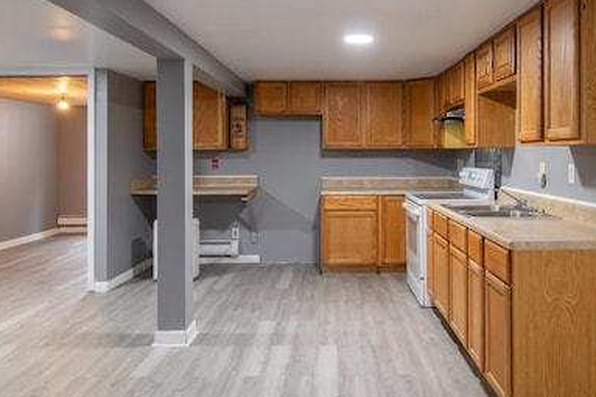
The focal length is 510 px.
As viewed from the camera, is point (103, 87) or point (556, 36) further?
point (103, 87)

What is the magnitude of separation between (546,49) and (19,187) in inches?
298

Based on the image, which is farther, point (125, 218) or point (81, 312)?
point (125, 218)

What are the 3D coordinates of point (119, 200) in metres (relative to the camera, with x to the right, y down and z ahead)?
(-1.78, 0.00, 5.30)

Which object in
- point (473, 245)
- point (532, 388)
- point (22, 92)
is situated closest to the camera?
point (532, 388)

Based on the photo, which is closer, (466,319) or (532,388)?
(532,388)

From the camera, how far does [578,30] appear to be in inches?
85.1

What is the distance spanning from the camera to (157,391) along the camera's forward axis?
116 inches

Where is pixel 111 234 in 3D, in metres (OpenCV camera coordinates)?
(-1.78, 0.33, 5.13)

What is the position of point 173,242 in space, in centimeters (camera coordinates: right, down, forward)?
(-83, 29, 356)

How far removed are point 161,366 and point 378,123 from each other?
3.36 m

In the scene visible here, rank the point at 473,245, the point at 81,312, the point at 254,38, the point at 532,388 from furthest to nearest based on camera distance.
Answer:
the point at 81,312
the point at 254,38
the point at 473,245
the point at 532,388

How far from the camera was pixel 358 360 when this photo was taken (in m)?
3.23

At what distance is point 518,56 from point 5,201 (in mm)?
7196

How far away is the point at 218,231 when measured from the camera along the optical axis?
606 cm

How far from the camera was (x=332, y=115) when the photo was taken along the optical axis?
18.1ft

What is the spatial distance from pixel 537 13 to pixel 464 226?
1.26 meters

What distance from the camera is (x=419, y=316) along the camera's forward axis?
13.3 feet

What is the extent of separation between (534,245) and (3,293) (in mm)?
4803

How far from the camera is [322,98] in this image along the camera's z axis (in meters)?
5.48

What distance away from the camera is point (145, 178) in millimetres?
5924

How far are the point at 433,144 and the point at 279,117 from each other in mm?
1775

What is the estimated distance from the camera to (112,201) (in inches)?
203
